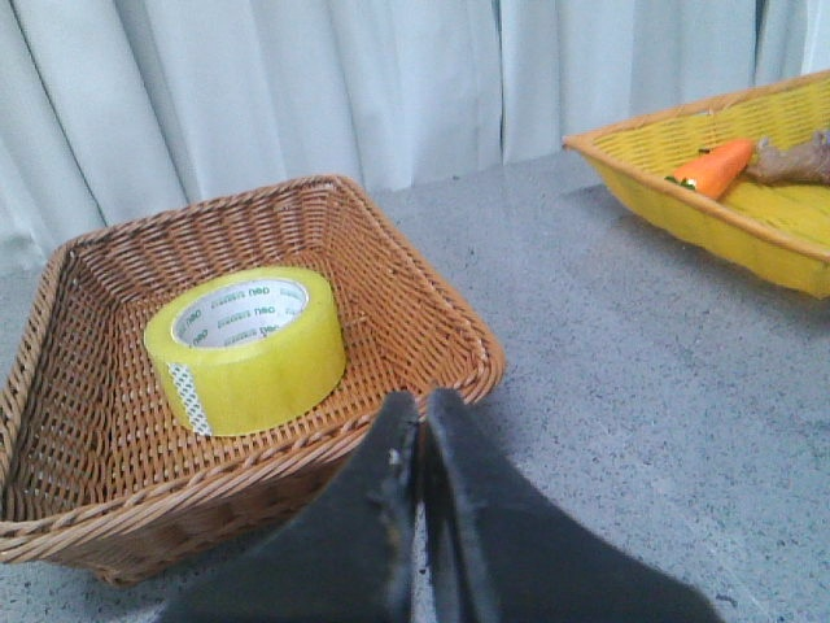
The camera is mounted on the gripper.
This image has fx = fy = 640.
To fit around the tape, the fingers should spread 104 millimeters.
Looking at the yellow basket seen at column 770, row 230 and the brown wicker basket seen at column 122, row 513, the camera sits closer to the brown wicker basket.
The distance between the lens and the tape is 339 millimeters.
